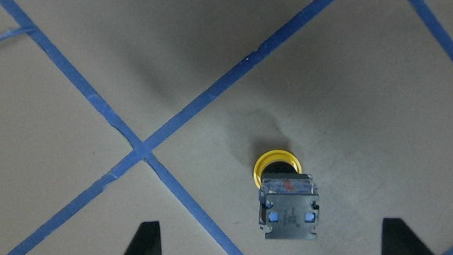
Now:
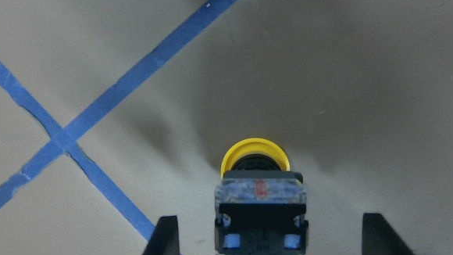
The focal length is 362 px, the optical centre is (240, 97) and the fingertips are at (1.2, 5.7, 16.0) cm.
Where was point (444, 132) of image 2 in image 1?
[407, 147]
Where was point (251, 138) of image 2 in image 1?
[275, 149]
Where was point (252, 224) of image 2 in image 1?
[285, 207]
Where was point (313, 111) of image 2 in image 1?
[317, 132]
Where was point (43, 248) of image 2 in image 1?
[124, 227]
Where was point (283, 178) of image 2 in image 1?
[301, 179]
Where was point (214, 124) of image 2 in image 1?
[249, 140]
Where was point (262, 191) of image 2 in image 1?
[290, 186]
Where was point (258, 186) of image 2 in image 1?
[287, 183]
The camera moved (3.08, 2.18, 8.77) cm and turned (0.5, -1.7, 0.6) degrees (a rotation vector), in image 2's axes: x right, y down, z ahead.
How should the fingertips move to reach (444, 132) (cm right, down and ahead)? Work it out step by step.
In image 1: (407, 147)
Lens distortion: small
Without the rotation = (407, 147) rotated by (-0.5, 1.7, -0.6) degrees = (421, 149)
Disparity in x = 421 - 444 = -23 px
Pixels from centre = 421 - 240 = 181 px
Depth = (focal length * move right - pixels from centre * move ahead) / disparity = (362 * 3.08 - 181 * 8.77) / (-23) = (1114.96 - 1587.37) / (-23) = -472.41 / (-23) = 20.5 cm
Right of the camera = (x - centre x) * depth / focal length = (444 - 240) * 20.5 / 362 = 11.6 cm
Down from the camera = (y - centre y) * depth / focal length = (132 - 97) * 20.5 / 362 = 2.0 cm
From the fingertips = (right, down, depth) - fingertips = (11.6, 2.0, 20.5) - (1.2, 5.7, 16.0) = (10.4, -3.7, 4.5) cm
Between the fingers? no
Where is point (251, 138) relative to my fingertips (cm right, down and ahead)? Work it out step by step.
In image 1: (275, 149)
Lens distortion: small
Without the rotation = (275, 149) rotated by (-0.5, 1.7, -0.6) degrees = (286, 152)
Disparity in x = 286 - 251 = 35 px
Pixels from centre = 286 - 240 = 46 px
Depth = (focal length * move right - pixels from centre * move ahead) / disparity = (362 * 3.08 - 46 * 8.77) / 35 = (1114.96 - 403.42) / 35 = 711.54 / 35 = 20.3 cm
Right of the camera = (x - centre x) * depth / focal length = (251 - 240) * 20.3 / 362 = 0.6 cm
Down from the camera = (y - centre y) * depth / focal length = (138 - 97) * 20.3 / 362 = 2.3 cm
From the fingertips = (right, down, depth) - fingertips = (0.6, 2.3, 20.3) - (1.2, 5.7, 16.0) = (-0.6, -3.4, 4.3) cm
Between the fingers? no
